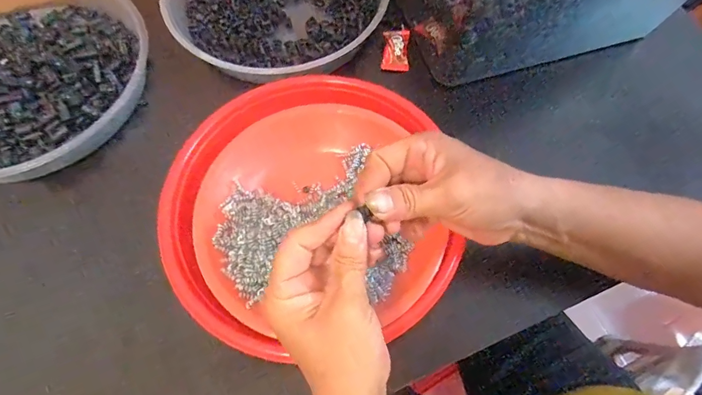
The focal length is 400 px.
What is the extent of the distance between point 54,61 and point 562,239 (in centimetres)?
46.4

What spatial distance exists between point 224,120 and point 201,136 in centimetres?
2.6

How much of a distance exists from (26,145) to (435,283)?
1.225 ft

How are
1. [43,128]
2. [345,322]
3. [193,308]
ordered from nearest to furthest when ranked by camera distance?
[345,322], [193,308], [43,128]

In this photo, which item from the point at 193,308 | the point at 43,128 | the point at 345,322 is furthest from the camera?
the point at 43,128

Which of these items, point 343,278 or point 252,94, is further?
point 252,94

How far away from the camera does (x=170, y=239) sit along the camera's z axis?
317 millimetres

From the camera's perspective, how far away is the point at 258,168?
1.156 ft

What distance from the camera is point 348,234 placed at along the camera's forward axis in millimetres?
230

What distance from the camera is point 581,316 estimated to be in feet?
3.45

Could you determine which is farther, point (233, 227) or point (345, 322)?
point (233, 227)

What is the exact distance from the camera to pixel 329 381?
212mm

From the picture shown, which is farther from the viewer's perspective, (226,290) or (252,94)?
(252,94)

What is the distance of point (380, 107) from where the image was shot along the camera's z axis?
367mm

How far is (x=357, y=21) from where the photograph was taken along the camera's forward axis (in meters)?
0.41

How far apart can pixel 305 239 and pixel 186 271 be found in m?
0.13

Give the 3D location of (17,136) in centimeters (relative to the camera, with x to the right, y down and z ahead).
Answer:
(-29.6, -5.4, 37.1)

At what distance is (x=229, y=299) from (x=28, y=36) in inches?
14.38

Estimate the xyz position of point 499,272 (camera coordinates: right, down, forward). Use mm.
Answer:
(150, 76, 400)

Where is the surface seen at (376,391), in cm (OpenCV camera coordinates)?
(1.4, 10.5, 22.0)

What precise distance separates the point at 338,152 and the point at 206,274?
148mm

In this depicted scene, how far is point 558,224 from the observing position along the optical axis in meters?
0.25

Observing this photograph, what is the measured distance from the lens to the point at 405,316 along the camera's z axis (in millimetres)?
294
